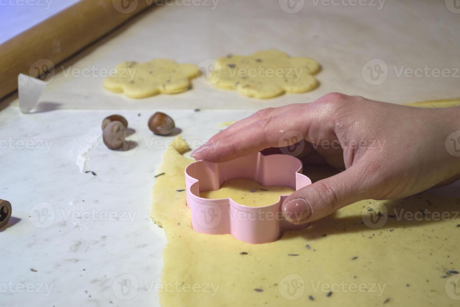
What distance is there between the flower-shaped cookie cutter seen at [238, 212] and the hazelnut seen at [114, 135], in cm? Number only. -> 14.5
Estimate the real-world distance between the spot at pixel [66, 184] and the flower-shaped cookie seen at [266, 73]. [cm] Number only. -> 22.6
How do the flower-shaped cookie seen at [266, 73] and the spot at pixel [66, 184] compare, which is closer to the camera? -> spot at pixel [66, 184]
